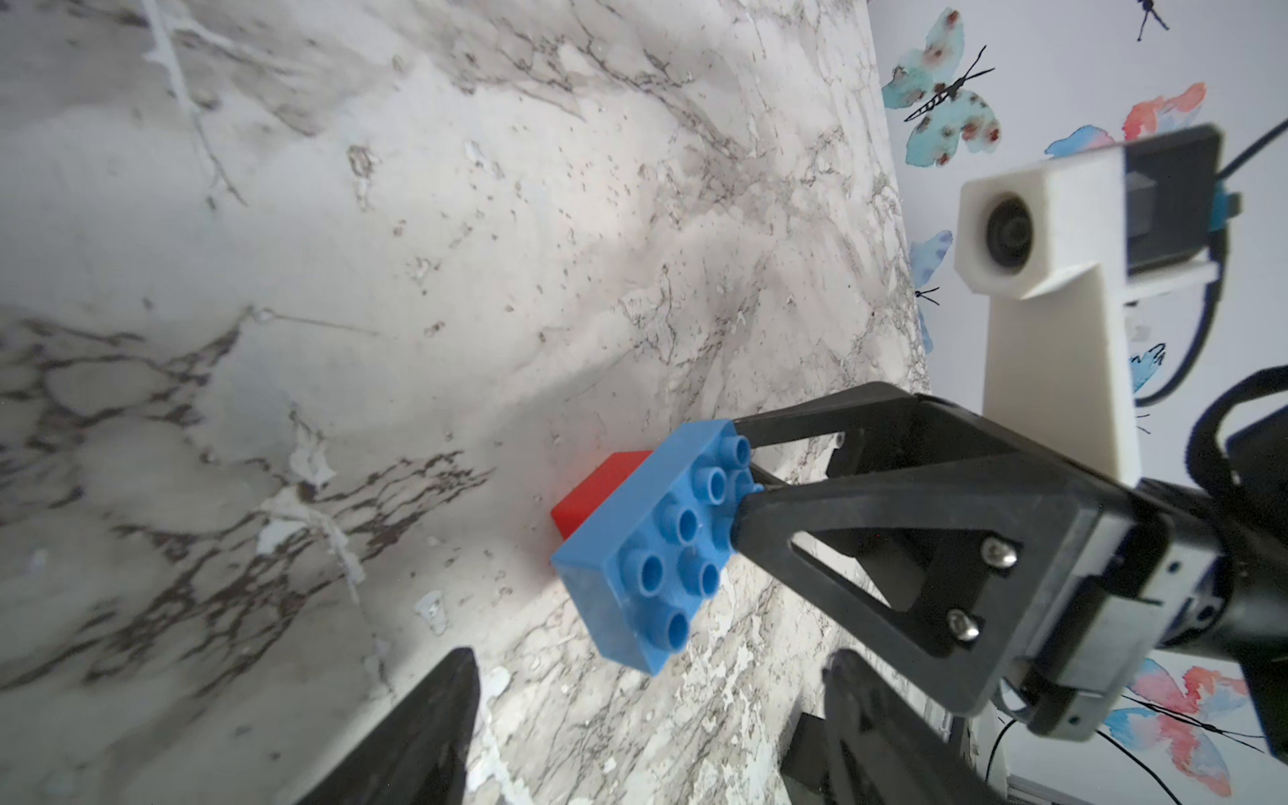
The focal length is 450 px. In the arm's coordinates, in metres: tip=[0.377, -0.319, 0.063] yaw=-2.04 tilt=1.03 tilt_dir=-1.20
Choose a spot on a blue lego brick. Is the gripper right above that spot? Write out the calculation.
Blue lego brick: pixel (656, 544)
Spot straight below the gripper: (610, 655)
Gap right in the image ≈ 0.005 m
Gap up in the image ≈ 0.023 m
Image right, in the arm's axes = (cos(yaw), sin(yaw)) = (cos(-2.04), sin(-2.04)) = (-0.452, -0.892)
Image up, in the arm's axes = (-sin(yaw), cos(yaw)) = (0.892, -0.452)
Move = gap right × image right + gap up × image up = 0.005 × (-0.452, -0.892) + 0.023 × (0.892, -0.452) = (0.018, -0.015) m
Goal = tip + move = (0.377, -0.319) + (0.018, -0.015) = (0.395, -0.334) m
Distance to move = √(0.018² + (-0.015)²) = 0.023 m
Lined up (within 0.02 m)? 0.023 ≥ 0.02, so no
